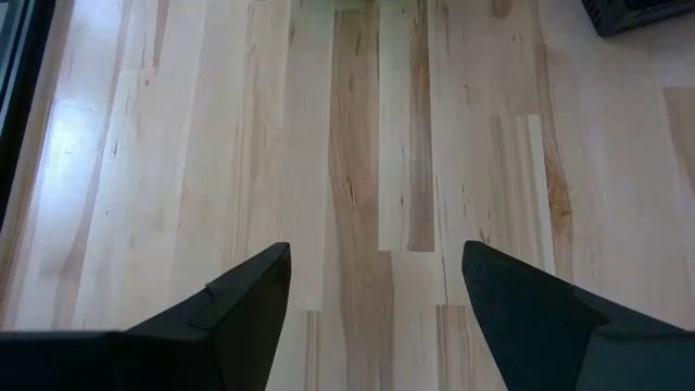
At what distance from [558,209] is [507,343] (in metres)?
0.223

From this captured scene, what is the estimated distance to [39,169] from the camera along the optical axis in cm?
34.6

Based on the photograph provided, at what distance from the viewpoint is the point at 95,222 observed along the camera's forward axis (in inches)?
12.81

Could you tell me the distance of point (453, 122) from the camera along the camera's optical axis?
0.298 meters

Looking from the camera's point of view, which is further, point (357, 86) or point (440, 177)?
point (357, 86)

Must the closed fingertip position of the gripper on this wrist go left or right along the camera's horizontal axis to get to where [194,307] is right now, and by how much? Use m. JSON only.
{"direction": "left", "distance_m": 0.039}

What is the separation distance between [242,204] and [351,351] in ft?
0.499

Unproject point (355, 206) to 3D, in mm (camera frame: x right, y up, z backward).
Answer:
(5, -7, -294)

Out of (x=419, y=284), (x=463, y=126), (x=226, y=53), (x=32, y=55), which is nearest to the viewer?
(x=419, y=284)

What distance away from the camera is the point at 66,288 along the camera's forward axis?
31.5cm

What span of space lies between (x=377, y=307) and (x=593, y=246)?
0.169m

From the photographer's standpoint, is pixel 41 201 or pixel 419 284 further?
pixel 41 201

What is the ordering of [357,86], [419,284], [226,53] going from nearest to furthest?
[419,284] → [357,86] → [226,53]

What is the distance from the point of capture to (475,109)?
0.298 meters

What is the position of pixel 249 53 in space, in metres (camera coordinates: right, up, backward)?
(-0.098, 0.141, -0.342)

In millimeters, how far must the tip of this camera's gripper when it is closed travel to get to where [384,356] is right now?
186

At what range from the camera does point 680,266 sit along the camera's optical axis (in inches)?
9.85

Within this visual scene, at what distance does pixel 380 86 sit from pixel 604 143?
0.188 m

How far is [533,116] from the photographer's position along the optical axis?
11.38 inches

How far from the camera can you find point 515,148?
28.6 centimetres

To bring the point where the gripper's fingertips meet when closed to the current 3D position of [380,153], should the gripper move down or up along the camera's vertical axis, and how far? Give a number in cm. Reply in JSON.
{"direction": "up", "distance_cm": 5.7}

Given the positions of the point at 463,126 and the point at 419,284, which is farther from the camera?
the point at 463,126

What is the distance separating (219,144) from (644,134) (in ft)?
1.166

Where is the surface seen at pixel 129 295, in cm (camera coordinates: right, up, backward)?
(-19.3, -8.5, -30.5)

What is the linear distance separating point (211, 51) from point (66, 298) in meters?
0.266

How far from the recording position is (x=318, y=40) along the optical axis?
334 mm

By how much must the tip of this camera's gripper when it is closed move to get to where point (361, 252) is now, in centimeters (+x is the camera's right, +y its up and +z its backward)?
(-0.1, -2.5, -17.5)
